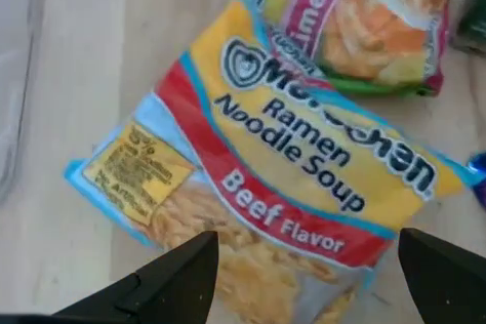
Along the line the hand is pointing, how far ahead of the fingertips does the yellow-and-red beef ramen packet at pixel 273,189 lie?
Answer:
0.02 m.
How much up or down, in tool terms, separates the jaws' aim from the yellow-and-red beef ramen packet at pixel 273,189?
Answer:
Up by 0.01 m.
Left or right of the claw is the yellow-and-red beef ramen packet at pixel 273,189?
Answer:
Left.
